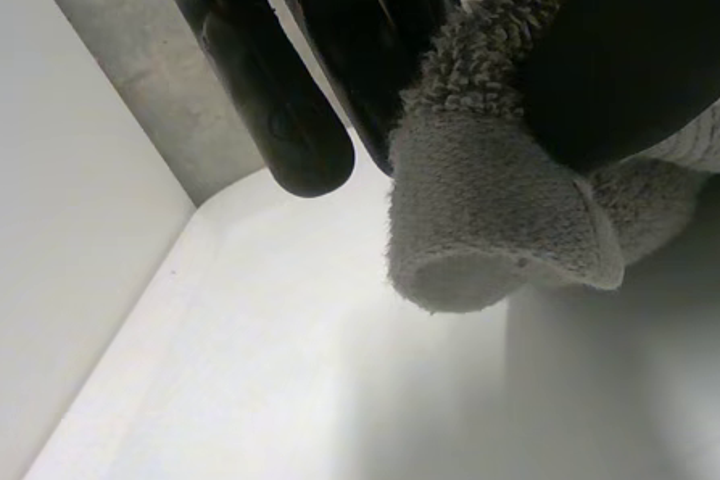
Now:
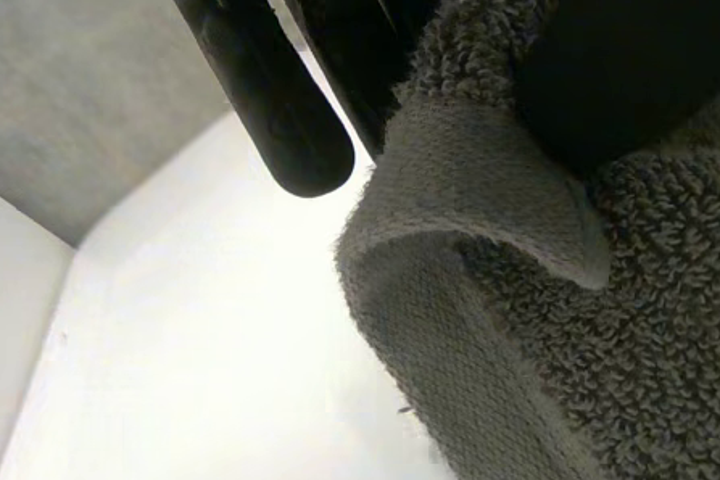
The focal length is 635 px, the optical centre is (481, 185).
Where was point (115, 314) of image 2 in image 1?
[222, 263]
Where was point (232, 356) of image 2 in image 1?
[320, 311]
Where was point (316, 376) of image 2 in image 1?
[391, 336]
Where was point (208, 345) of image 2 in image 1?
[300, 299]
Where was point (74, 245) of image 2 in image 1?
[196, 204]
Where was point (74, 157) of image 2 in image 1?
[220, 129]
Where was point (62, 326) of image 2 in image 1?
[173, 264]
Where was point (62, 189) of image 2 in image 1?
[202, 154]
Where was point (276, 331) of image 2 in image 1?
[363, 297]
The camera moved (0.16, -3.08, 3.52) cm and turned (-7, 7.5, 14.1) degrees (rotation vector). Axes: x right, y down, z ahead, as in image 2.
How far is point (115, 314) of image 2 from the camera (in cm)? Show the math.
Same point in image 1: (222, 263)
Lens distortion: small
Without the rotation = (222, 263) rotated by (7, -7.5, -14.1) degrees = (144, 262)
Shift in y = 262 - 314 = -52 px
Pixels from centre = 262 - 185 = 77 px
Depth = (focal length * move down - pixels from centre * move ahead) / shift = (635 * (-3.08) - 77 * 3.52) / (-52) = (-1955.8 - 271.04) / (-52) = -2226.84 / (-52) = 42.8 cm
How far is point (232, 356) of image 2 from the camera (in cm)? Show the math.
Same point in image 1: (320, 311)
Lens distortion: small
Without the rotation = (320, 311) rotated by (7, -7.5, -14.1) degrees = (261, 282)
Shift in y = 282 - 356 = -74 px
Pixels from centre = 282 - 185 = 97 px
Depth = (focal length * move down - pixels from centre * move ahead) / shift = (635 * (-3.08) - 97 * 3.52) / (-74) = (-1955.8 - 341.44) / (-74) = -2297.24 / (-74) = 31.0 cm
